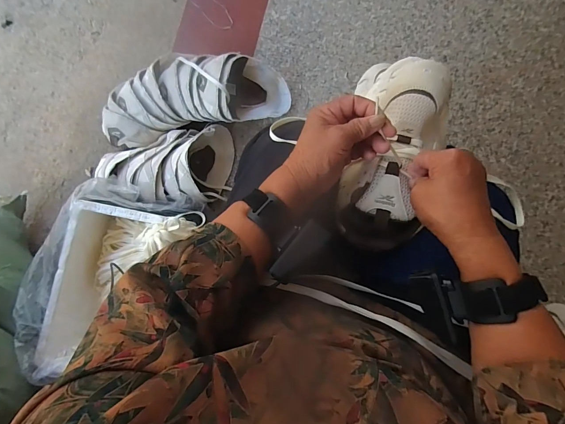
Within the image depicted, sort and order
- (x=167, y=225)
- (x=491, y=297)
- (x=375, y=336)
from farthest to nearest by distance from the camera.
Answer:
(x=167, y=225) > (x=375, y=336) > (x=491, y=297)

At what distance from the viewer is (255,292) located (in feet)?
1.097

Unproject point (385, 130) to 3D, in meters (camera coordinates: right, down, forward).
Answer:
(0.110, -0.088, 0.351)

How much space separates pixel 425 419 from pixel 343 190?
25.3 cm

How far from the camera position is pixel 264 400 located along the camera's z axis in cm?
22.2

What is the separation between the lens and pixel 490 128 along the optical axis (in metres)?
0.875

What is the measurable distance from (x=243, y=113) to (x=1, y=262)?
64.0 cm

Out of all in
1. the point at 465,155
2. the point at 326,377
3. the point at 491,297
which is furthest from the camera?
the point at 465,155

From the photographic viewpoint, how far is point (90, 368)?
0.211 meters

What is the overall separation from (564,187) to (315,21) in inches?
30.54

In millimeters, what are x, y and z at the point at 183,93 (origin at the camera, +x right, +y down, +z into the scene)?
(-229, -272, 720)

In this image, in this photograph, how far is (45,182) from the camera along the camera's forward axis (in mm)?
854

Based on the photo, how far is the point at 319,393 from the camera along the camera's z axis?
24.5 cm

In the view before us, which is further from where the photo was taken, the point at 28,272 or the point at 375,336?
the point at 28,272

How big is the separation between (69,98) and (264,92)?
581 mm

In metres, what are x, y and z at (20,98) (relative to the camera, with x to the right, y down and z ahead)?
(-0.786, -0.340, 0.907)

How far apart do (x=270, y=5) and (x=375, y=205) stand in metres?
0.766

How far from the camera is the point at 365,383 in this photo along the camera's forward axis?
0.837 ft

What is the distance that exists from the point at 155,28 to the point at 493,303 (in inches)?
39.34

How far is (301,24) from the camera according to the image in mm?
878

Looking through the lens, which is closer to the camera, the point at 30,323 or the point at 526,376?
the point at 526,376

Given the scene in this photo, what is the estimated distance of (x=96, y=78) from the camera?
2.896ft

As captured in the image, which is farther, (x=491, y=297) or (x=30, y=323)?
(x=30, y=323)
